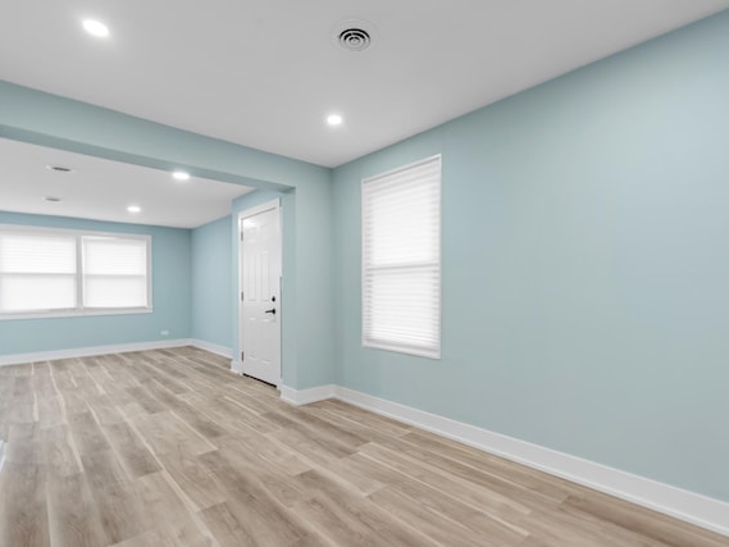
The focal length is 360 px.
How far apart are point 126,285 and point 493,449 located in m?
8.06

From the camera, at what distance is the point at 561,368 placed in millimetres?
2385

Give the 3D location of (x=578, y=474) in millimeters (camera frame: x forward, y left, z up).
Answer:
(2279, -1393, -1304)

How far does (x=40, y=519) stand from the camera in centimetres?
212

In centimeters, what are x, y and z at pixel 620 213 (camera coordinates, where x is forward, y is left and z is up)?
(215, -158, 37)

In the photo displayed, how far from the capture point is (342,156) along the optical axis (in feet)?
13.2

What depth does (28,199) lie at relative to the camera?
5.78m

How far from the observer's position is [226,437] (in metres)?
3.21

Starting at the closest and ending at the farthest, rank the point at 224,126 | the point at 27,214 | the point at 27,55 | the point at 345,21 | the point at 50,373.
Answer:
the point at 345,21, the point at 27,55, the point at 224,126, the point at 50,373, the point at 27,214

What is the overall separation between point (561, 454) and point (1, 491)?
3.64 metres

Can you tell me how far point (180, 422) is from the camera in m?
3.61

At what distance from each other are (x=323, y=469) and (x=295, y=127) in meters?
2.82

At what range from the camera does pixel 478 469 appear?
2506 mm

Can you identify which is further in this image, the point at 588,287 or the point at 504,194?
the point at 504,194

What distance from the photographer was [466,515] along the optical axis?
2.01m

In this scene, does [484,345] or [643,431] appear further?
[484,345]

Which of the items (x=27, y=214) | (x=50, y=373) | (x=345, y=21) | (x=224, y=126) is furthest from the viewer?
(x=27, y=214)

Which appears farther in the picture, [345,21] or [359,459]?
[359,459]

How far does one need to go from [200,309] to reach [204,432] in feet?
17.5

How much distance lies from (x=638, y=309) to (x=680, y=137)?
3.26 feet

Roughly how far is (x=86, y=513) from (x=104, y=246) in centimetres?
699

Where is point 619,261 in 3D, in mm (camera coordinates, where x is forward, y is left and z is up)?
(2149, -1573, 71)

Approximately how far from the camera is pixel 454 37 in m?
2.06
